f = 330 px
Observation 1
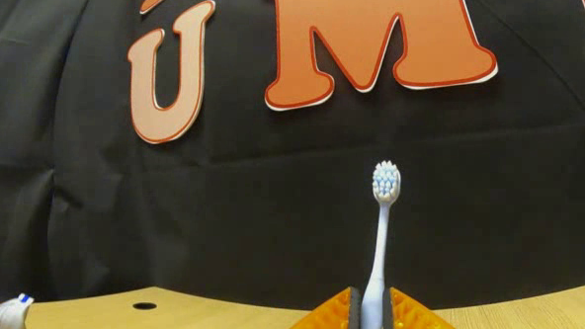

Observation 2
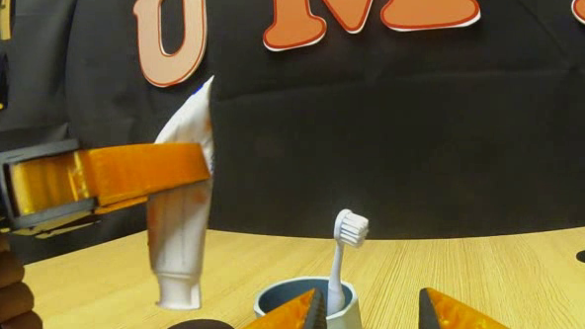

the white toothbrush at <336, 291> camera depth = 8 inches
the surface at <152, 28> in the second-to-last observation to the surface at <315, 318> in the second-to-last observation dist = 32 inches
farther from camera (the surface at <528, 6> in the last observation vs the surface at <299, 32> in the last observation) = The surface at <299, 32> in the last observation
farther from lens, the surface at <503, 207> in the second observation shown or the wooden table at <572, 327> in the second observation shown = The surface at <503, 207> in the second observation shown
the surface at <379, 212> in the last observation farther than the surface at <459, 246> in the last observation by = 4 inches
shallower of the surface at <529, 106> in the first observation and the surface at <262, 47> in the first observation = The surface at <529, 106> in the first observation
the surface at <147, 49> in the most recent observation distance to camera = 28 inches
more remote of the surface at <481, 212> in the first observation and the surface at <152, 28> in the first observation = The surface at <152, 28> in the first observation
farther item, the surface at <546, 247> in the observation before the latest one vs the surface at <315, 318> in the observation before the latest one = The surface at <546, 247> in the observation before the latest one
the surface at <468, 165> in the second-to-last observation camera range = 16 inches
